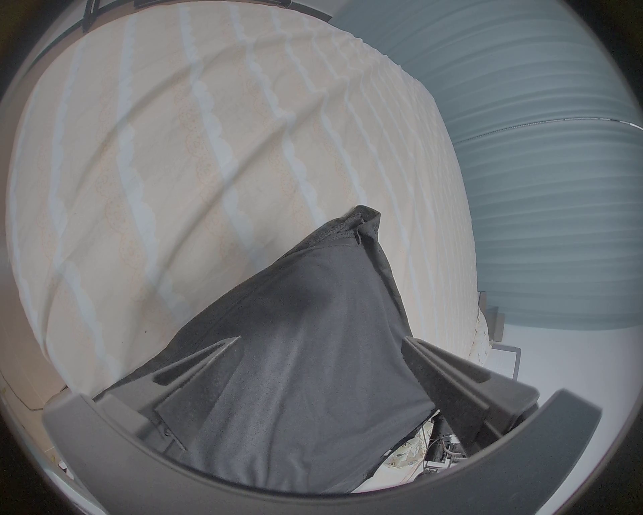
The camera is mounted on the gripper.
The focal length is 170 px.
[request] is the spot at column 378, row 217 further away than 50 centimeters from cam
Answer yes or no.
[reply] no
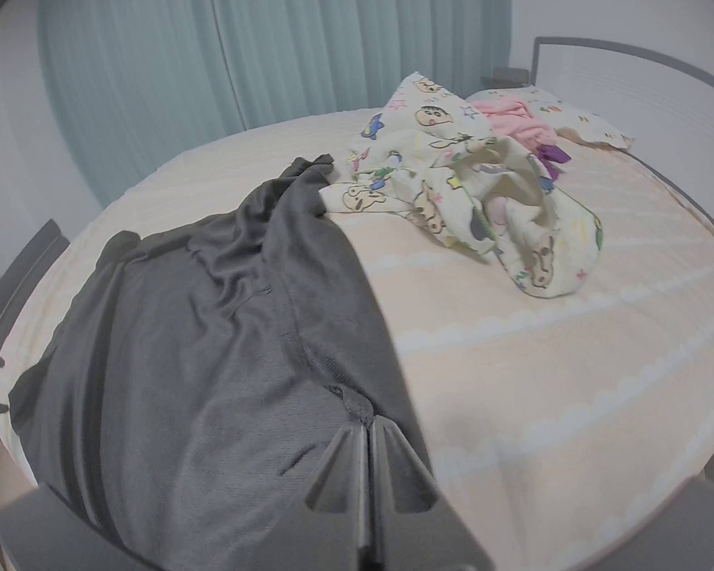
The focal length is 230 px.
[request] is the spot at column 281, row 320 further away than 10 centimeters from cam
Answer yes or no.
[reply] yes
